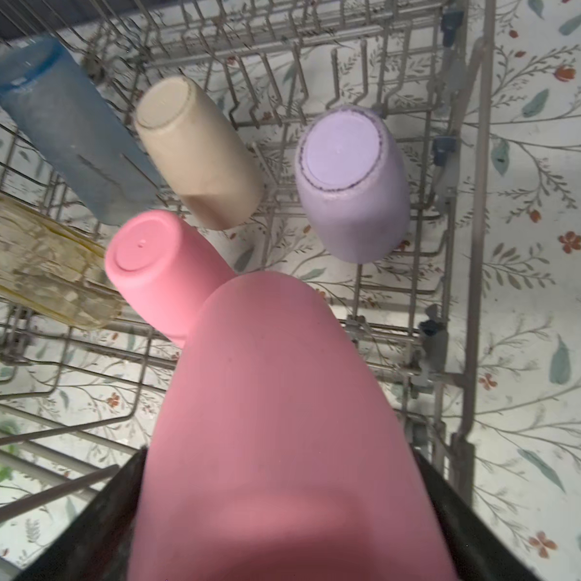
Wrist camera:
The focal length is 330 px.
Query: So that the arms' paths don't cross, which object should the right-hand arm in the image handle, the beige tumbler or the lavender cup?
Result: the lavender cup
Query: Sweeping across the picture rightward, which of the lavender cup or the beige tumbler gets touched last?
Result: the lavender cup
